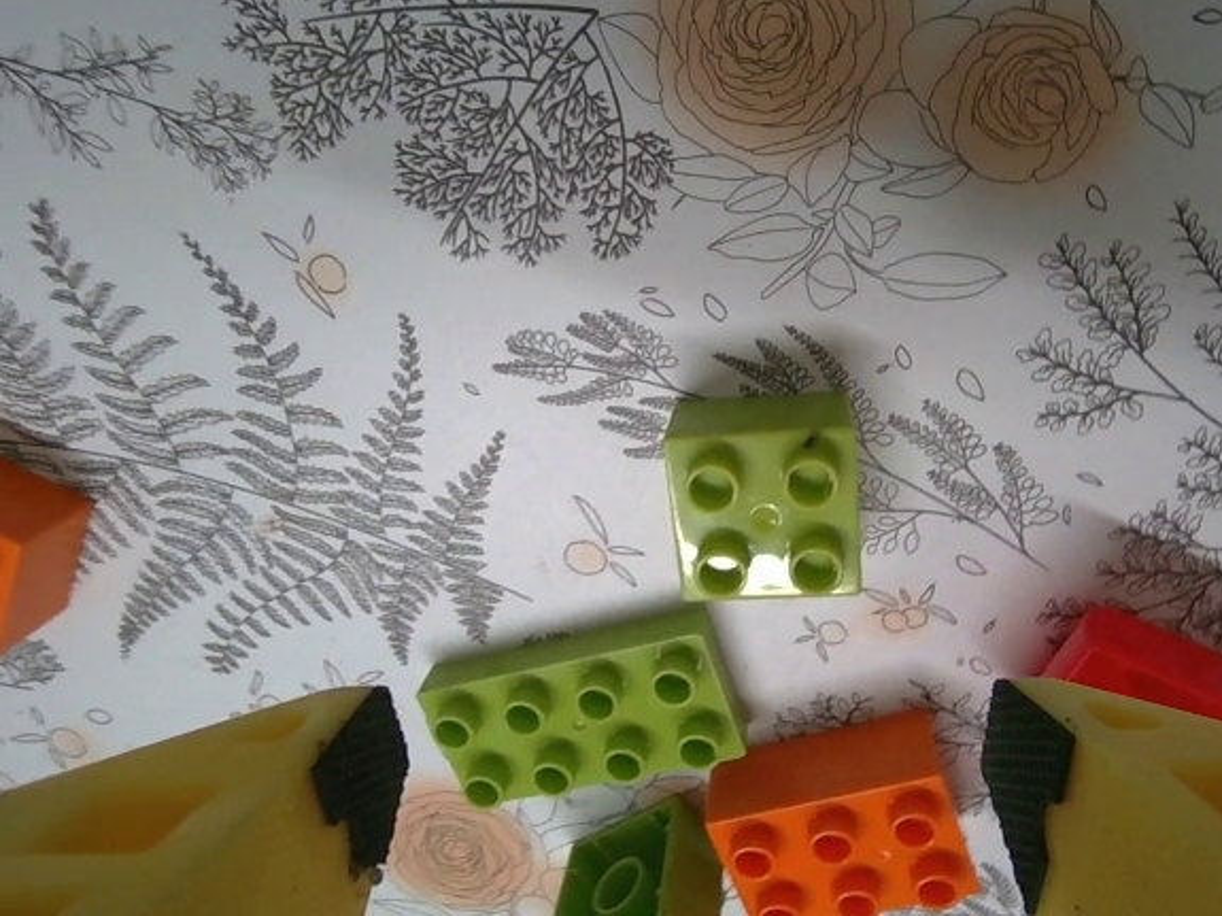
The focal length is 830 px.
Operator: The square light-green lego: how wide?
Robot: 3.2 cm
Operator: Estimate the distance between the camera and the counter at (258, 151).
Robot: 14.7 cm
